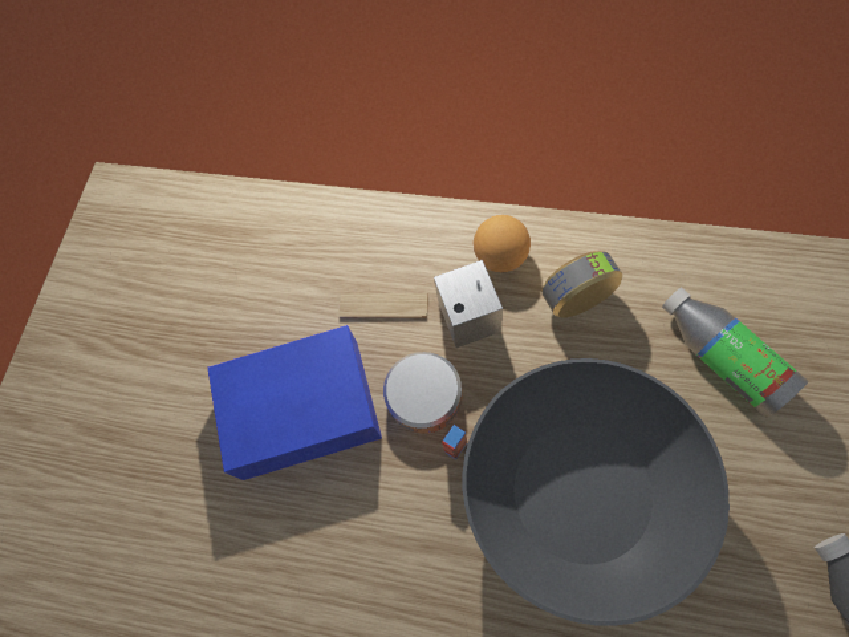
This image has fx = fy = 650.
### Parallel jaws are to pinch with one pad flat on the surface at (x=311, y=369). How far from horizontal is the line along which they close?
90°

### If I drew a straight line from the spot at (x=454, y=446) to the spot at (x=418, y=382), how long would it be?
0.08 meters

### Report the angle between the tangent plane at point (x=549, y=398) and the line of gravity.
39°

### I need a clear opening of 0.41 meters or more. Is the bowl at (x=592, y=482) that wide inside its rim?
no

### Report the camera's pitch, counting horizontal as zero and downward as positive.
67°

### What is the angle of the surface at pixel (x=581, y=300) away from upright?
0°

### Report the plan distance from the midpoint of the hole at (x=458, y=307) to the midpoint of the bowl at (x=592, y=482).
0.22 meters

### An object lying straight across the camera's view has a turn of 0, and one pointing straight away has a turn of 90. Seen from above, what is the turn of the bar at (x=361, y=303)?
2°

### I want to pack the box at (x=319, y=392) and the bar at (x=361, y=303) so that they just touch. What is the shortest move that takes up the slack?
0.03 meters

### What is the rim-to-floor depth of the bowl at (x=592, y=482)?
0.07 meters

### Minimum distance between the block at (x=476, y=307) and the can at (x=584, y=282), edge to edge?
0.05 meters

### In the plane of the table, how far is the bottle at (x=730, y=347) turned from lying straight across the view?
50°

